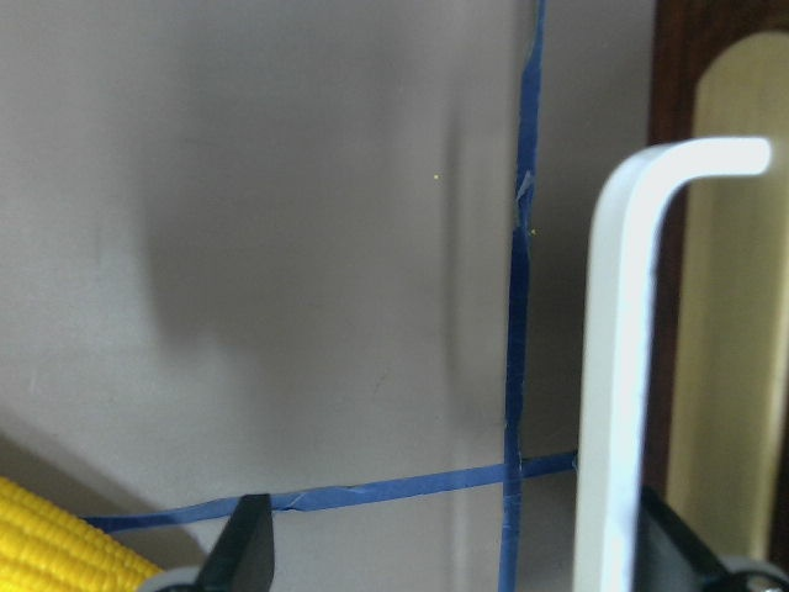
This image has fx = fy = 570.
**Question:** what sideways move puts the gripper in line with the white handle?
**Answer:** right by 3.6 centimeters

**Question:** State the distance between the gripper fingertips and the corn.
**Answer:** about 14.2 centimeters

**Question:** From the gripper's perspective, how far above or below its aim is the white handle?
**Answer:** up by 8.3 centimeters

